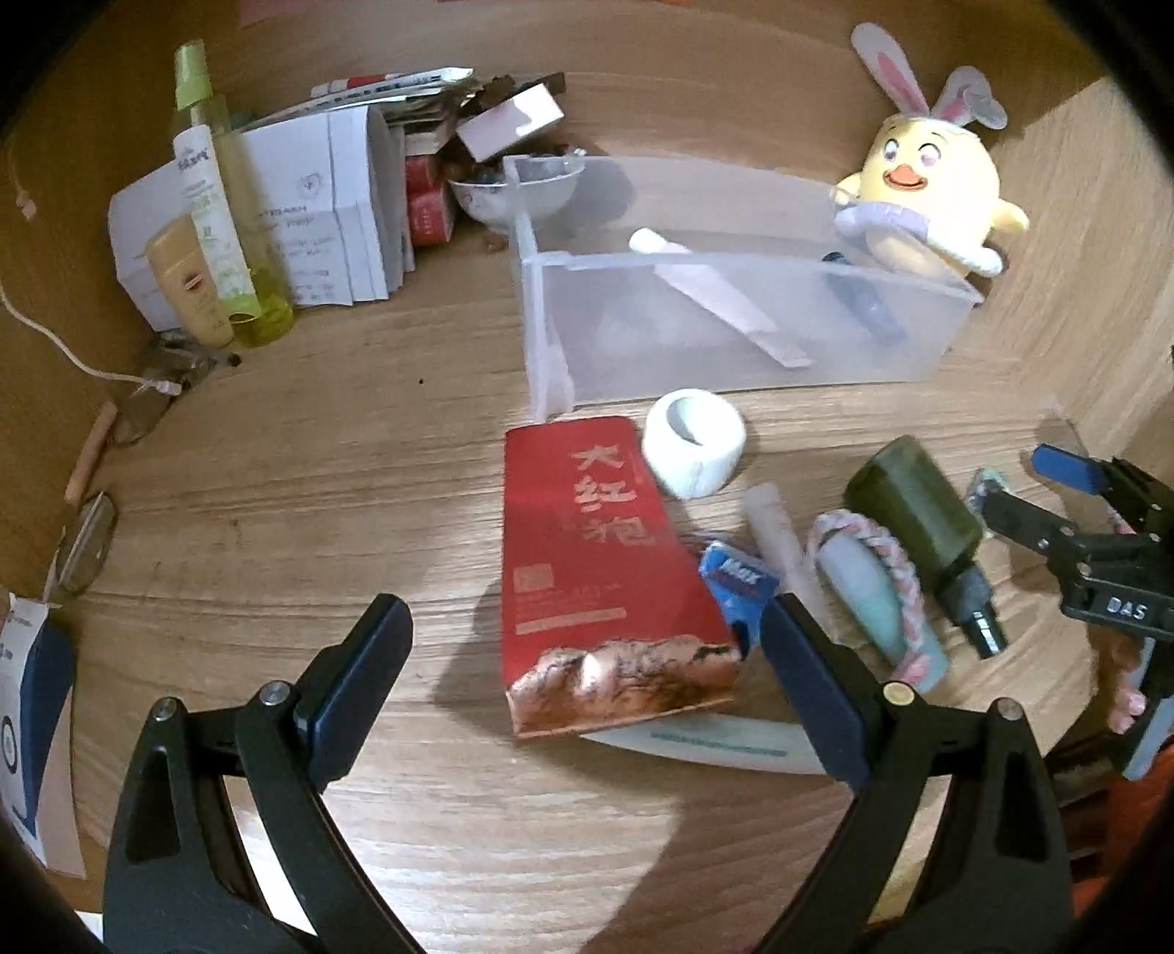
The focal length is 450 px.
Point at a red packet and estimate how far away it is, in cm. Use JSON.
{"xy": [613, 630], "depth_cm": 10.2}
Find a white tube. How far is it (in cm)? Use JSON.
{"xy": [703, 282], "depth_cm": 15.2}
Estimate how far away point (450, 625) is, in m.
0.14
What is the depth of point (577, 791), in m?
0.11
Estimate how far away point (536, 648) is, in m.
0.10
